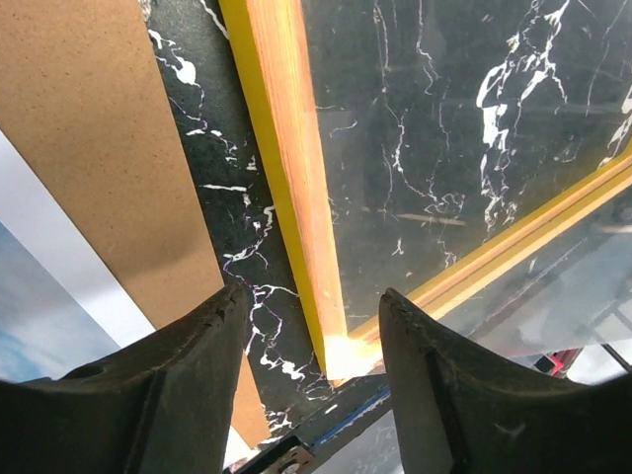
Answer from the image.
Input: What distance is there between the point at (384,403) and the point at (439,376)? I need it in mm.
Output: About 371 millimetres, straight-line.
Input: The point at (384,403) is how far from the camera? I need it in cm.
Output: Estimated at 41.8 centimetres.
